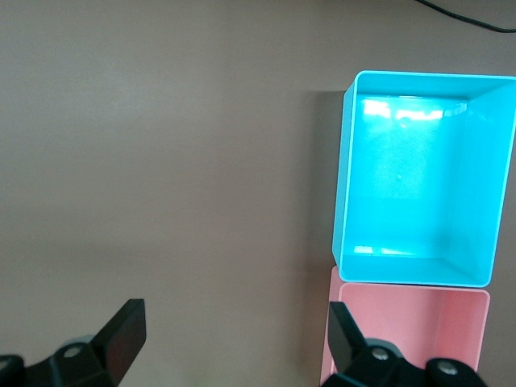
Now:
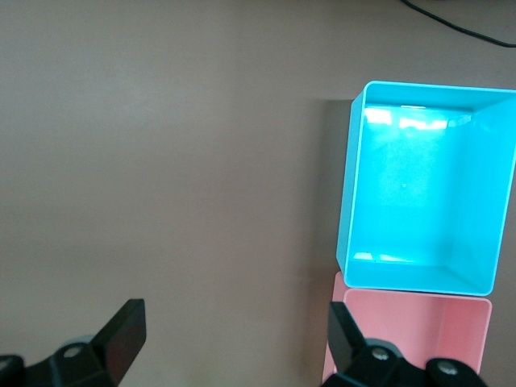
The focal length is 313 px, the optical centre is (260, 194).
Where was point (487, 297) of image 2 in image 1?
[485, 288]
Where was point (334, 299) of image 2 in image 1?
[331, 295]
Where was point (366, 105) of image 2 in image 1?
[358, 95]
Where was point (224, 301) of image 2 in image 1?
[220, 298]
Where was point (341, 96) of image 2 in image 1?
[333, 87]
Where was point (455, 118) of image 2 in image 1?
[450, 107]
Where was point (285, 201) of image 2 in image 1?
[278, 195]
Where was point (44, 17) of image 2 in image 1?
[28, 13]
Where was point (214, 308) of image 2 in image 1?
[210, 305]
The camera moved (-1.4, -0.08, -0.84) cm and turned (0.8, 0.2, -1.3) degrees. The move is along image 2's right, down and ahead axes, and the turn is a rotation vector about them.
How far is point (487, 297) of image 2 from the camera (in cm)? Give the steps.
Same point in image 1: (485, 288)
Lens distortion: small
With the camera's turn undone = (485, 288) rotated by (-0.8, -0.2, 1.3) degrees = (482, 298)
Shift in x = 482 − 487 = -5 px, too small to triangulate
Depth ≈ 60.4 cm
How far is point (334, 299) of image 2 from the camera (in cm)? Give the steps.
Same point in image 1: (331, 295)
Lens distortion: small
With the camera's turn undone = (331, 295) rotated by (-0.8, -0.2, 1.3) degrees = (328, 301)
Shift in x = 328 − 334 = -6 px, too small to triangulate
Depth ≈ 60.0 cm
